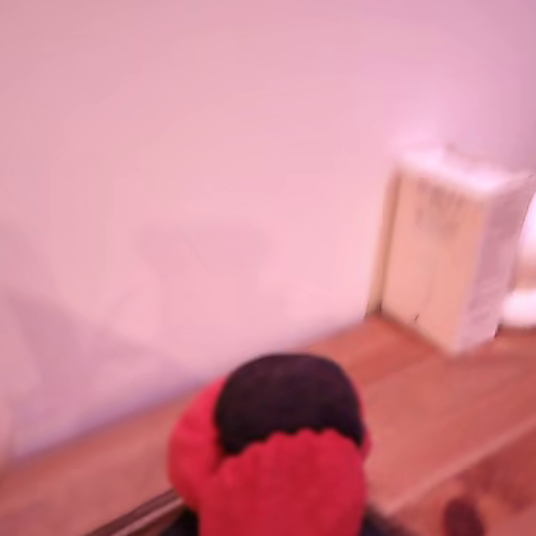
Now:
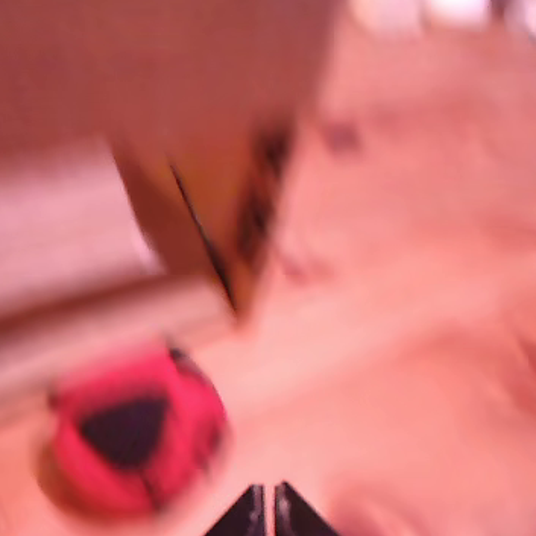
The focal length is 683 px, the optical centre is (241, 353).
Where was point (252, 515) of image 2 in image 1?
on the gripper
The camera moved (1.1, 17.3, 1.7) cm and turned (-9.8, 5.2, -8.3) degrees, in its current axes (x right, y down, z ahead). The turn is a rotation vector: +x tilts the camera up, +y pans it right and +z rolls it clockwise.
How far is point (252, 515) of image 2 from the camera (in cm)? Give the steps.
Same point in image 1: it moves with the camera, so can't triangulate
Depth ≈ 11.2 cm
